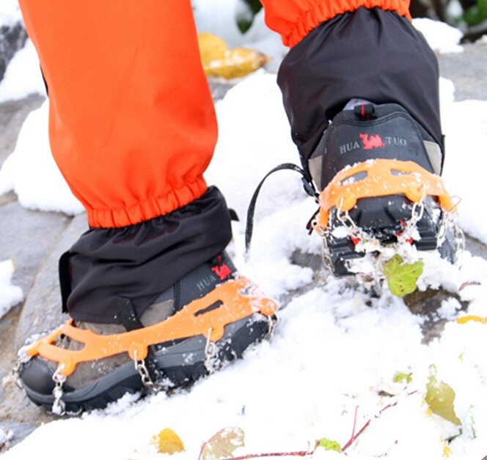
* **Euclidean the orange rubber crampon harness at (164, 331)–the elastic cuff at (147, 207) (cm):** 13.1
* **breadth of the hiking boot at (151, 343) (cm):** 10.5
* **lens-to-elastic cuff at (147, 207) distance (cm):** 101.0
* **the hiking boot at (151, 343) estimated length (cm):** 27.4
